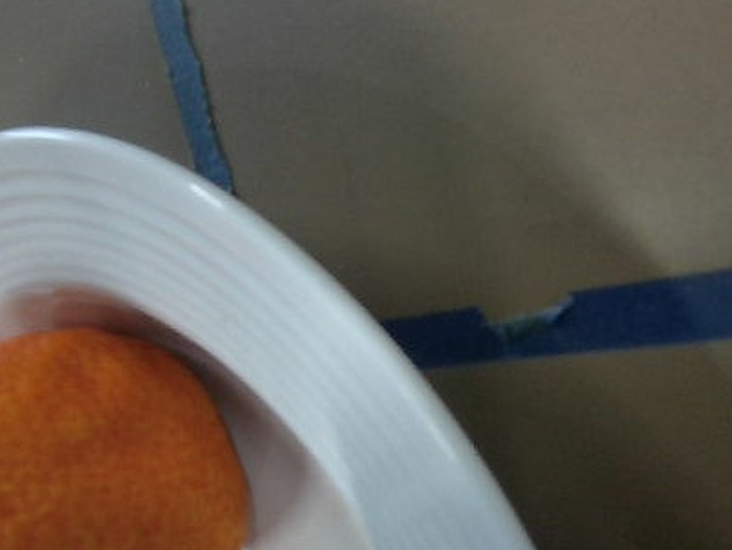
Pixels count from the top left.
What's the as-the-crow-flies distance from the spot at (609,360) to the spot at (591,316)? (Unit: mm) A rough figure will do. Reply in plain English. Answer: The distance from the spot at (609,360) to the spot at (591,316) is 7 mm.
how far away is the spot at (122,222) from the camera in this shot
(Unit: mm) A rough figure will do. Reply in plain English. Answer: The z-distance from the camera to the spot at (122,222) is 137 mm.
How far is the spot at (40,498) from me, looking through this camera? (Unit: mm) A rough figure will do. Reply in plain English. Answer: The spot at (40,498) sits 133 mm from the camera.
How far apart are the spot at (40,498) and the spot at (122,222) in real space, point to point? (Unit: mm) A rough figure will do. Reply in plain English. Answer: The spot at (40,498) and the spot at (122,222) are 47 mm apart.
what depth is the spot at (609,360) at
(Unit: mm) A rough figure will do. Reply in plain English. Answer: The range from the camera to the spot at (609,360) is 126 mm.
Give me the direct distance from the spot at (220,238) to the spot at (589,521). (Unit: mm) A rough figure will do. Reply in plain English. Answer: As the crow flies, the spot at (220,238) to the spot at (589,521) is 74 mm.
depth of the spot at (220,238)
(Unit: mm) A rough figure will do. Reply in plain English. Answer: The z-distance from the camera to the spot at (220,238) is 121 mm.
